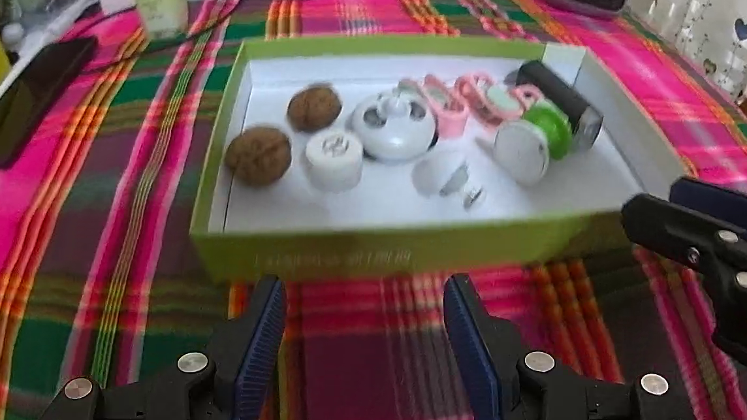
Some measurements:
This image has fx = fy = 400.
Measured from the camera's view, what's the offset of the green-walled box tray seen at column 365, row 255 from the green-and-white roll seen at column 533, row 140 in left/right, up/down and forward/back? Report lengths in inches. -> 3 left, 2 down, 1 back
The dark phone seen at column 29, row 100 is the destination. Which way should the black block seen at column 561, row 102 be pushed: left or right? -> left
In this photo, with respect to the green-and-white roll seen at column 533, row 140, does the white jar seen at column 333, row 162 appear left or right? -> left
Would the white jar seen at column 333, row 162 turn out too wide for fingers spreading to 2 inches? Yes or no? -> no
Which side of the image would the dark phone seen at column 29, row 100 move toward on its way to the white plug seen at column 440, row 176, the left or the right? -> right
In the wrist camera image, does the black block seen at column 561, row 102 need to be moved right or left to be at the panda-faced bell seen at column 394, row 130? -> left
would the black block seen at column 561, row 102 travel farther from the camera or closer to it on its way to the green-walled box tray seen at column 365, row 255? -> closer
